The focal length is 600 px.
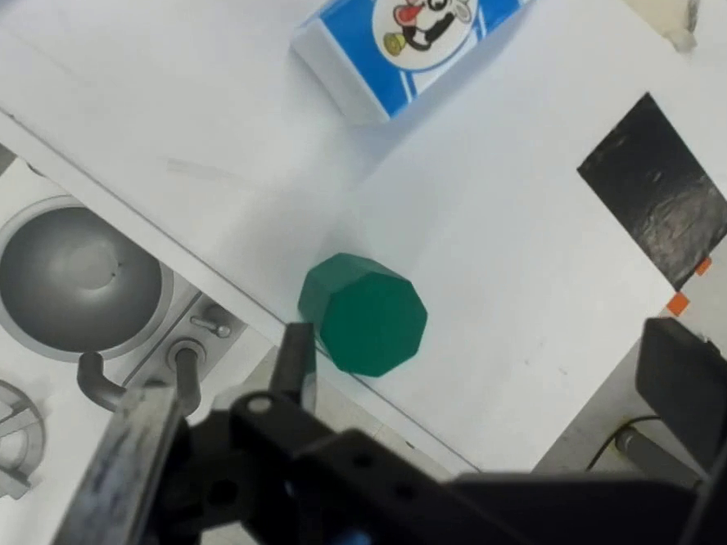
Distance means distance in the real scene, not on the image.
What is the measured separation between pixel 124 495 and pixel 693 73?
0.936 ft

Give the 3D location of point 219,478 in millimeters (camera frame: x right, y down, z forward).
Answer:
(-27, 39, 114)

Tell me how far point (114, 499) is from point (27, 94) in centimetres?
16.5

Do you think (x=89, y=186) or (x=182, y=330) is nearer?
(x=89, y=186)

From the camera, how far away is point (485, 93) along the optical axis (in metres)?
0.246

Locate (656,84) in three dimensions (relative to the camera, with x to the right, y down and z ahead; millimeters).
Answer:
(130, -84, 266)

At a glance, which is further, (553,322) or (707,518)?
(553,322)

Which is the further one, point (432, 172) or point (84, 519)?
point (432, 172)

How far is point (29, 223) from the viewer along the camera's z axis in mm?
559

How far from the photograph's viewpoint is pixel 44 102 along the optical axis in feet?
0.673

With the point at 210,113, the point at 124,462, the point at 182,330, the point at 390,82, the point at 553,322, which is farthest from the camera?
the point at 182,330

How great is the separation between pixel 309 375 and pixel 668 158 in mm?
221

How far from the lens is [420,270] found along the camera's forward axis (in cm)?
25.4

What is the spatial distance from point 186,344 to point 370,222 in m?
0.434

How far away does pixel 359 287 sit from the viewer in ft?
0.656

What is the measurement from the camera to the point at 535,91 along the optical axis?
25.1cm

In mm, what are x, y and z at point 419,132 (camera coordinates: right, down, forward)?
(23, -56, 242)

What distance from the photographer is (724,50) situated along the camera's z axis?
0.890 feet

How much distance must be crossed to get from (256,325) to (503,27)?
0.508ft

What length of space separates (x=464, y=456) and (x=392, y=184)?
5.17 inches

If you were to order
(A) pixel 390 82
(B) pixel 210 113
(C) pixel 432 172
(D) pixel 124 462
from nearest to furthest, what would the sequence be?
(D) pixel 124 462 → (A) pixel 390 82 → (B) pixel 210 113 → (C) pixel 432 172

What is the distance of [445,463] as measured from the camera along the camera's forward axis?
0.908 ft

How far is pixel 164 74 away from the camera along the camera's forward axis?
0.697 ft
